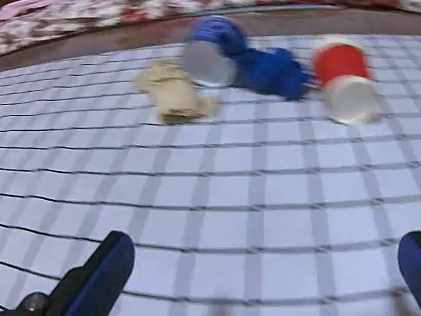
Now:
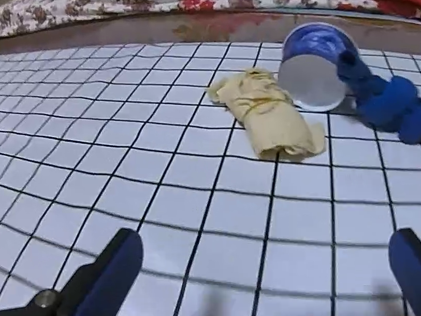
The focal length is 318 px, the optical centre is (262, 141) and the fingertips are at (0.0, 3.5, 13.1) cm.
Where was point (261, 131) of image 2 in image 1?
[161, 102]
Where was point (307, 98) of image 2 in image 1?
[206, 76]
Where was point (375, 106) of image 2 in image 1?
[256, 74]
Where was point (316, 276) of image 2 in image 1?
[184, 198]
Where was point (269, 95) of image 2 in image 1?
[169, 76]
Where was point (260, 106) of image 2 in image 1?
[163, 85]
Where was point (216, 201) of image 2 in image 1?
[126, 154]
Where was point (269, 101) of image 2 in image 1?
[169, 80]
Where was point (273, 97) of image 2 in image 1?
[172, 77]
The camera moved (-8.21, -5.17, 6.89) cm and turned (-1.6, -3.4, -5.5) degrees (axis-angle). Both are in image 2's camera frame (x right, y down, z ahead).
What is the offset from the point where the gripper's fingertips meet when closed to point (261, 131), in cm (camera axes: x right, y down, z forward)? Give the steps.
Same point in image 1: (161, 102)
Lens distortion: too large to triangulate
Estimated depth ≈ 25.8 cm
Right of the camera = (x − centre x) × depth / focal length = (261 − 262) × 25.8 / 318 = -0.1 cm
Down from the camera = (y − centre y) × depth / focal length = (131 − 141) × 25.8 / 318 = -0.8 cm
From the fingertips = (right, down, depth) − fingertips = (-0.1, -0.8, 25.8) − (0.0, 3.5, 13.1) = (-0.1, -4.3, 12.7) cm
Is that point where the fingertips would close? no
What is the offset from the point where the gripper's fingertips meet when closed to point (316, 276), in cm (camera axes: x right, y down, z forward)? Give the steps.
Same point in image 1: (184, 198)
Lens distortion: large, but it mostly cancels out here
With the camera's turn undone = (184, 198) rotated by (1.6, 3.4, 5.5) degrees = (199, 182)
Shift in x = 199 − 316 = -117 px
Pixels from centre = 199 − 262 = -63 px
Depth = (focal length × move right − pixels from centre × move ahead) / shift = (318 × (-8.21) − (-63) × 6.89) / (-117) = (-2610.78 − (-434.07)) / (-117) = -2176.71 / (-117) = 18.6 cm
Right of the camera ≈ 3.4 cm
Down from the camera ≈ 8.5 cm
From the fingertips = (right, down, depth) − fingertips = (3.4, 8.5, 18.6) − (0.0, 3.5, 13.1) = (3.4, 5.0, 5.5) cm
Is that point where the fingertips would close? no
